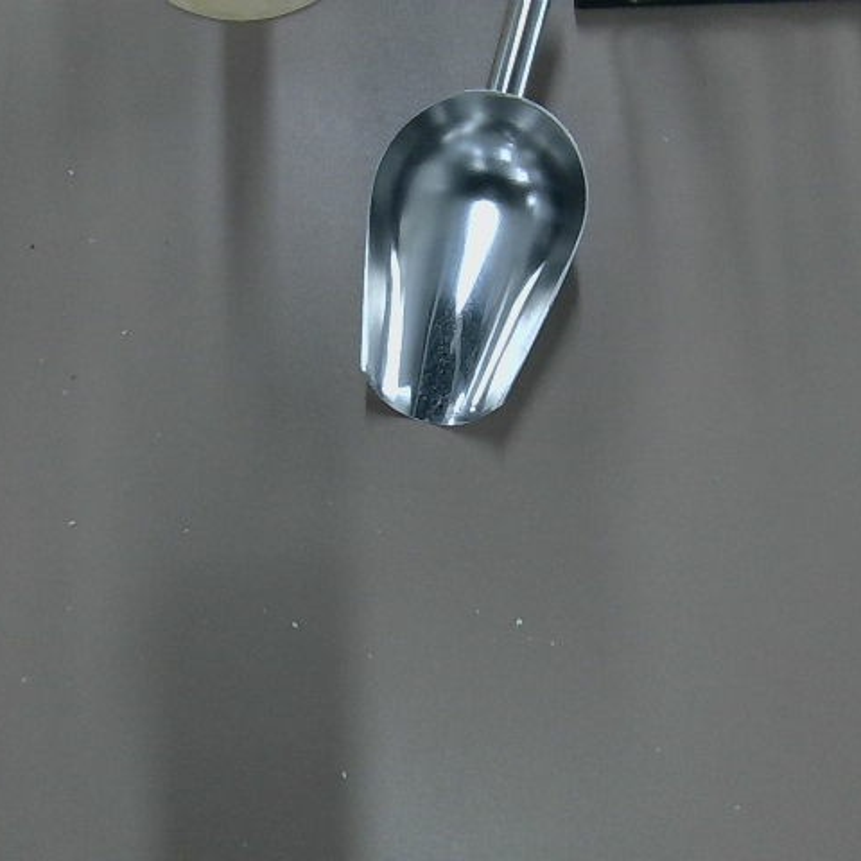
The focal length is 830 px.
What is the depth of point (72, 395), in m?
0.408
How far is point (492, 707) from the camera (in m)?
0.374
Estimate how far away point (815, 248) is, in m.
0.402
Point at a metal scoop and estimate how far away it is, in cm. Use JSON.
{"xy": [479, 180], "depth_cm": 38.2}
